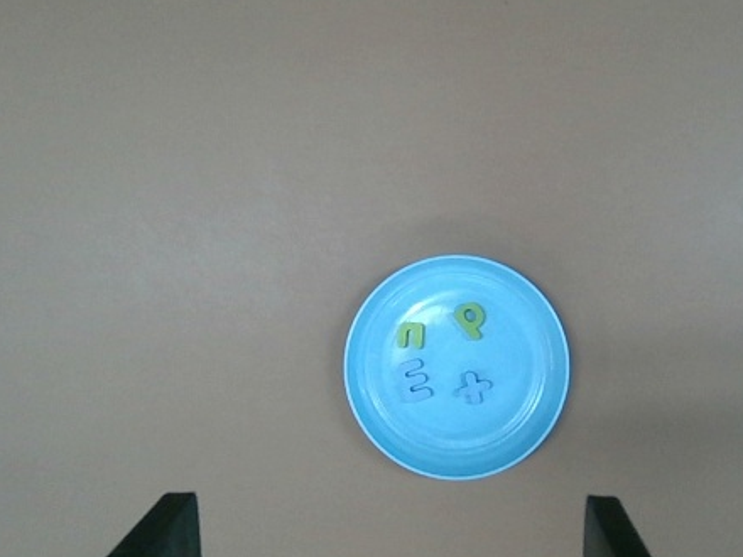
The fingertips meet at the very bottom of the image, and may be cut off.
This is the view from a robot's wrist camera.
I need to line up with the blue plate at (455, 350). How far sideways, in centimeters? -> 3.0 cm to the right
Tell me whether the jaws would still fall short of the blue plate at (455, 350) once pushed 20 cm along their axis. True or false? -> true
